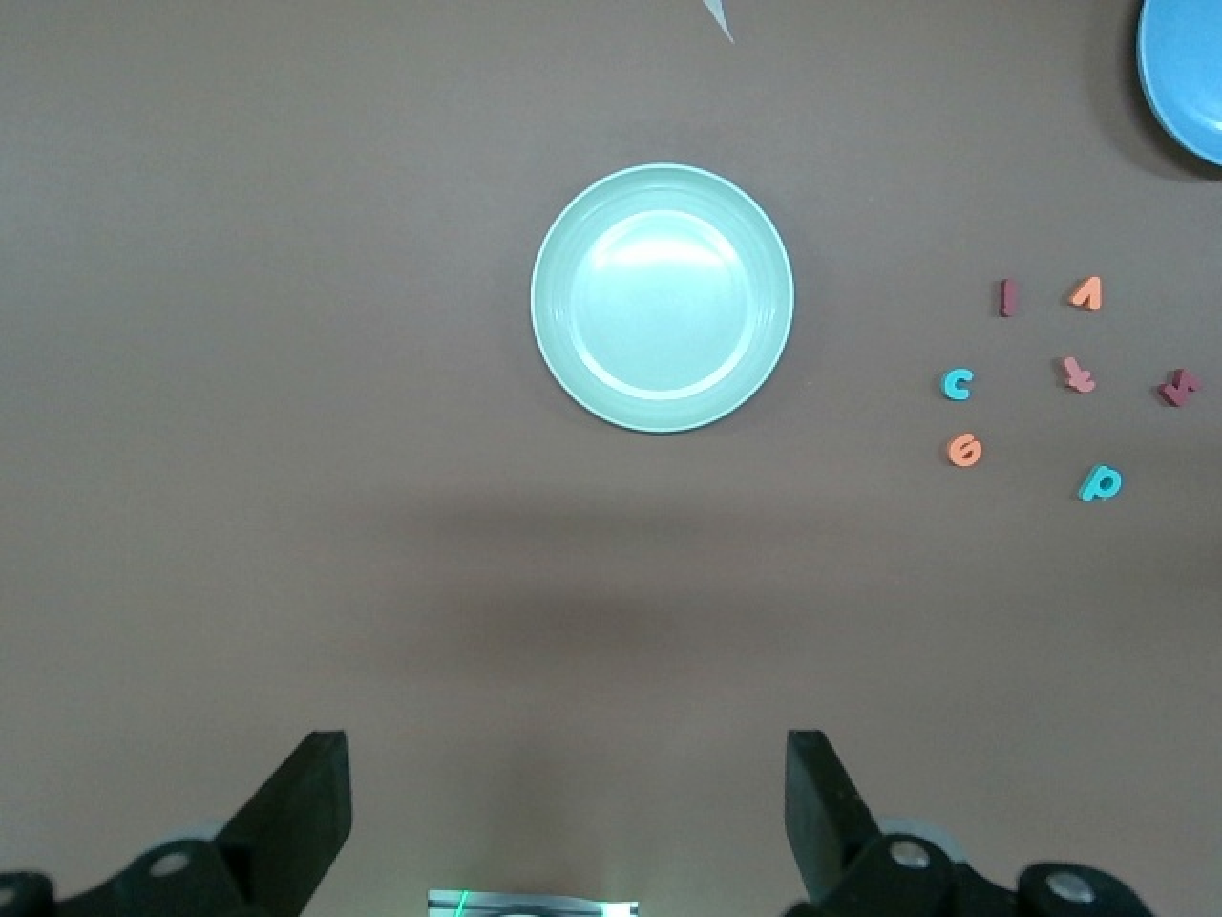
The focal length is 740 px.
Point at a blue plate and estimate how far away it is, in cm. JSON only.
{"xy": [663, 277], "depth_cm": 56.7}
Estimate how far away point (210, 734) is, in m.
0.65
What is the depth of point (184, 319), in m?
0.58
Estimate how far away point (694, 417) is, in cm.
57.6
